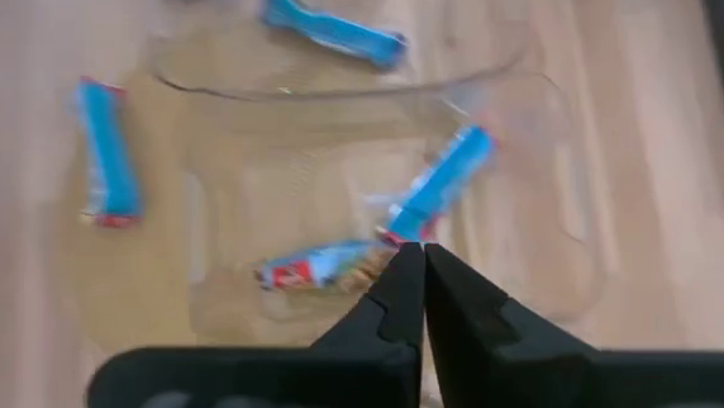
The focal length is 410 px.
In this picture, how far from the camera is the red-ended bar seen at 312,270 (centimeters)?
32.3 cm or so.
how far away is the blue bar seen at 441,186 from the camera in this shot
[centimeters]
The blue bar seen at 441,186 sits about 33.9 cm away.
How much farther away does pixel 525,147 sit than pixel 356,323 (centimeters)?
Something like 31.8 cm.
the depth at pixel 608,75 (centimeters)?
Its depth is about 39.7 cm.
